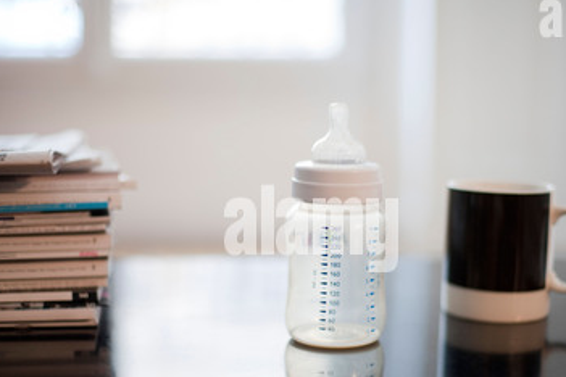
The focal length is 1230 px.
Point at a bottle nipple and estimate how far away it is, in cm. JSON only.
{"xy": [337, 139], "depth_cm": 82.0}
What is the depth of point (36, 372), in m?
0.776
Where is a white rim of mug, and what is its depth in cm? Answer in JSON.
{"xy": [502, 187], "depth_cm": 97.8}
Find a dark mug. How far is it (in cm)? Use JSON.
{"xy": [505, 252], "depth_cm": 89.1}
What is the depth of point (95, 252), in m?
0.882
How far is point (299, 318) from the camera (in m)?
0.852
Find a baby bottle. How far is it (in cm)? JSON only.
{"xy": [336, 242], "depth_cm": 83.7}
